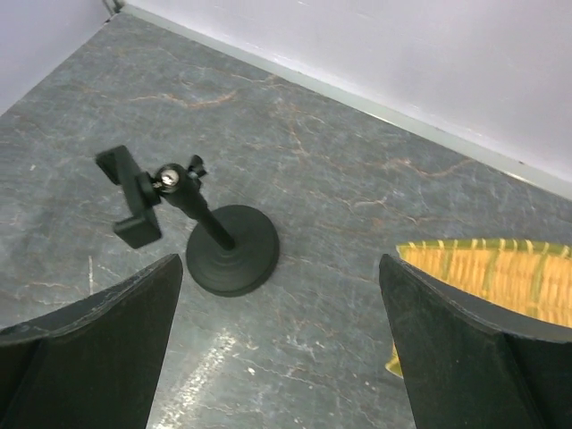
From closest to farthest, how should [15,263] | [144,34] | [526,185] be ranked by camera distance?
[526,185] → [15,263] → [144,34]

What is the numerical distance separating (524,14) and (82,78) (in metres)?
0.637

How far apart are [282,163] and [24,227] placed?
37.1cm

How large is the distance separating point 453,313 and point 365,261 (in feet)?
1.023

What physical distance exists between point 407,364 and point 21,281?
50.3 centimetres

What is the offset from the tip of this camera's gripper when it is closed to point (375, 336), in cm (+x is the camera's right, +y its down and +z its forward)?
(9.6, 10.4, 20.8)

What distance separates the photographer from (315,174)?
1.473 ft

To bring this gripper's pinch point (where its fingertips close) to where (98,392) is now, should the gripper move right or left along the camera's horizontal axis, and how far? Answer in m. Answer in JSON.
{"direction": "left", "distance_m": 0.043}

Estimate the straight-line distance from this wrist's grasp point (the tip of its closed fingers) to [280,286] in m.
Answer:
0.252

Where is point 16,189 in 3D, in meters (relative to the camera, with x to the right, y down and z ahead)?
(-0.398, -0.039, 0.514)

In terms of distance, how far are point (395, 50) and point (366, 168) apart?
0.473 ft

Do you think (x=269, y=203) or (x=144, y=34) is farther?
(x=144, y=34)

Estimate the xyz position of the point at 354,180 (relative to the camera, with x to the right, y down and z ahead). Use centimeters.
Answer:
(8.8, -4.4, 43.8)

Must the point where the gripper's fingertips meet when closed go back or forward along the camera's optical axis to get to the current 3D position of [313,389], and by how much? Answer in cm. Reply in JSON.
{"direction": "forward", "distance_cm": 19.6}

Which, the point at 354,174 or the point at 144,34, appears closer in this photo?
the point at 354,174

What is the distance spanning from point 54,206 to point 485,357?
1.831 feet

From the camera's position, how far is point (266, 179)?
0.457 meters

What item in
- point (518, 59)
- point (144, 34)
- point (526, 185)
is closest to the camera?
point (518, 59)

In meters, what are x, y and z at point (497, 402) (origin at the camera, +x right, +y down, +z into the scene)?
(0.042, 0.037, 0.069)

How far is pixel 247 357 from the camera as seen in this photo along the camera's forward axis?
14.43 inches

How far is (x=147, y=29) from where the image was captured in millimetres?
631

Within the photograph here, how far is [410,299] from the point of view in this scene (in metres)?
0.113

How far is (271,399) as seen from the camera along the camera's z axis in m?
0.346

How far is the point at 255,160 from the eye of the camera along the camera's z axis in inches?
18.60

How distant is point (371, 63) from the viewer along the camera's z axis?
0.455 metres

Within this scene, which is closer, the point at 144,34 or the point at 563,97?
the point at 563,97

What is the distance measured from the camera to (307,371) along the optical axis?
0.352 m
